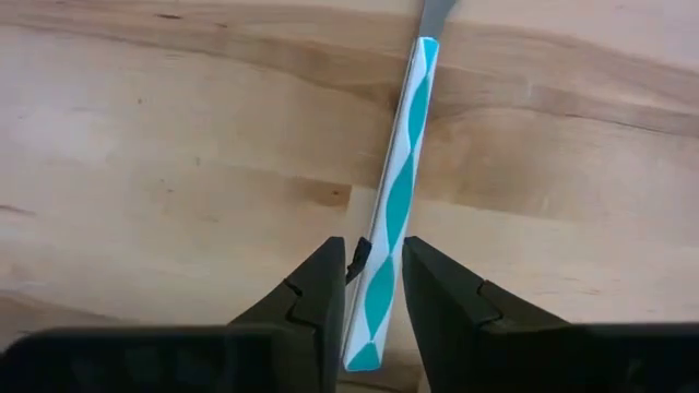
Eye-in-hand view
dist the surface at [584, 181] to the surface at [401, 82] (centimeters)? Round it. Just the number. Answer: 8
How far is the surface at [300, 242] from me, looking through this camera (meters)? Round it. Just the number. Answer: 0.14
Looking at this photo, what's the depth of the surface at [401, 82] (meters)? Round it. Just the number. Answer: 0.12
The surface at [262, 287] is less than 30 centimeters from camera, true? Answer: Yes.
